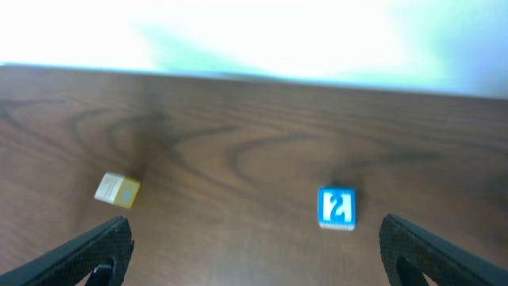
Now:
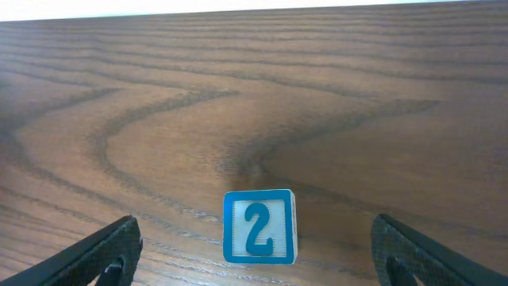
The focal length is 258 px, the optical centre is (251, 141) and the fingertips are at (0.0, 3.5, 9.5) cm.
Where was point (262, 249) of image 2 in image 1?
[339, 217]
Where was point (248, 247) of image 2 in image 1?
[331, 216]
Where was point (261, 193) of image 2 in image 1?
[339, 189]
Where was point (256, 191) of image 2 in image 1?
[336, 189]
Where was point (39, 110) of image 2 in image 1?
[189, 134]
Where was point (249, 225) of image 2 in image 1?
[332, 205]
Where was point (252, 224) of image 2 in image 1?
[333, 204]
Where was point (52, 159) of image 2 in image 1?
[200, 164]
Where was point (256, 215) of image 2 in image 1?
[336, 200]
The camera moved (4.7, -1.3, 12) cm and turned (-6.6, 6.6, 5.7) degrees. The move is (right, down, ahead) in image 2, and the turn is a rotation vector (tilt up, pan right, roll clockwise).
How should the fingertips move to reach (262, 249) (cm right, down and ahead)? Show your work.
Same point in image 1: (339, 217)
Lens distortion: small
Corrected for the turn = (339, 217) rotated by (6.6, -6.6, -5.7) degrees = (310, 177)
Disparity in y = 177 - 249 = -72 px
Pixels from centre = 177 - 141 = 36 px
Depth = (focal length · move down - pixels from centre · move ahead) / disparity = (258 · (-1.3) - 36 · 12) / (-72) = (-335.4 - 432) / (-72) = -767.4 / (-72) = 10.7 cm
Right of the camera = (x - centre x) · depth / focal length = (262 - 251) · 10.7 / 258 = 0.5 cm
Down from the camera = (y - centre y) · depth / focal length = (249 - 141) · 10.7 / 258 = 4.5 cm
Offset = (right, down, depth) - fingertips = (0.5, 4.5, 10.7) - (0.0, 3.5, 9.5) = (0.5, 1.0, 1.2) cm
Is that point where the fingertips would close? maybe
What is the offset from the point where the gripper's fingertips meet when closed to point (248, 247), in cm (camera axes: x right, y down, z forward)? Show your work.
Same point in image 1: (331, 216)
Lens distortion: small
Corrected for the turn = (331, 216) rotated by (6.6, -6.6, -5.7) degrees = (303, 177)
Disparity in y = 177 - 247 = -70 px
Pixels from centre = 177 - 141 = 36 px
Depth = (focal length · move down - pixels from centre · move ahead) / disparity = (258 · (-1.3) - 36 · 12) / (-70) = (-335.4 - 432) / (-70) = -767.4 / (-70) = 11.0 cm
Right of the camera = (x - centre x) · depth / focal length = (248 - 251) · 11.0 / 258 = -0.1 cm
Down from the camera = (y - centre y) · depth / focal length = (247 - 141) · 11.0 / 258 = 4.5 cm
Offset = (right, down, depth) - fingertips = (-0.1, 4.5, 11.0) - (0.0, 3.5, 9.5) = (-0.1, 1.0, 1.5) cm
Is that point where the fingertips would close? maybe
